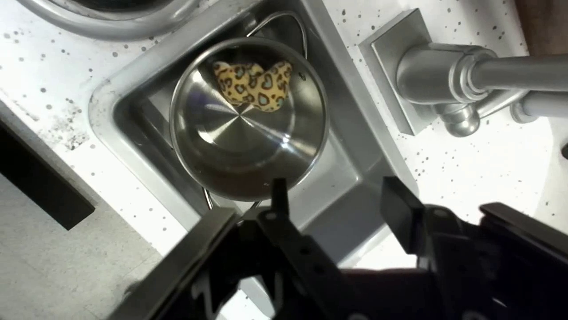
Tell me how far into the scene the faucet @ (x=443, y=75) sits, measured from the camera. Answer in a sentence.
It's 8.5in away.
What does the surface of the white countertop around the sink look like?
It is white with scattered dark speckles.
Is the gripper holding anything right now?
No, nothing
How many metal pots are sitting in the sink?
Just one
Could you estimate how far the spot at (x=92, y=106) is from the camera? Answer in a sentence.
Its depth is about 8.1in.
